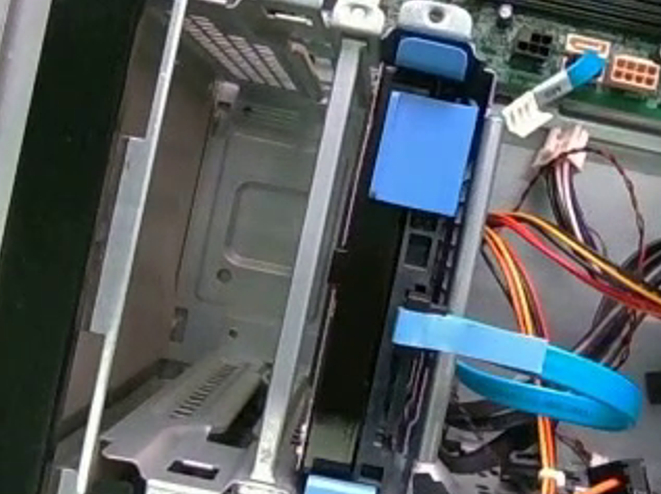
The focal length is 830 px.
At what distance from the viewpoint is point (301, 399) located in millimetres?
200

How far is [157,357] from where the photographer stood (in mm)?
328

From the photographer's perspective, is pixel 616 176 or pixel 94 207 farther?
pixel 616 176

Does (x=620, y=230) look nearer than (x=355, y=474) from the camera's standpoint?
No

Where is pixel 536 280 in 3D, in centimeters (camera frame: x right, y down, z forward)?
(8.6, 1.4, 34.0)

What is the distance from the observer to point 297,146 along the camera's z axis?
0.346m

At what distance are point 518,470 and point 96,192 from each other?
17.0 cm

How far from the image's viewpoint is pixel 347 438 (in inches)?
7.84

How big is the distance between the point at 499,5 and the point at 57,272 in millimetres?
213

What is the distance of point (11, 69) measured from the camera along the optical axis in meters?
0.360

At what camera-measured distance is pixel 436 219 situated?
7.72 inches

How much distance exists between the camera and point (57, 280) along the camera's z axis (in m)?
0.182

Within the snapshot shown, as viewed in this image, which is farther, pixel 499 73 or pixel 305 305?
pixel 499 73

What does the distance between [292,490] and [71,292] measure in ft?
0.227

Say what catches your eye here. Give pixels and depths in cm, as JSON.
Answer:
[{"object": "disk", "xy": [388, 334], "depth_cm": 19.7}]

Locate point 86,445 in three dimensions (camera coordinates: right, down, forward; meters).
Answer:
(-0.054, 0.044, 0.189)

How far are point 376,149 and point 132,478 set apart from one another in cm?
9.7

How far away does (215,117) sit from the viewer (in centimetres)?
34.8
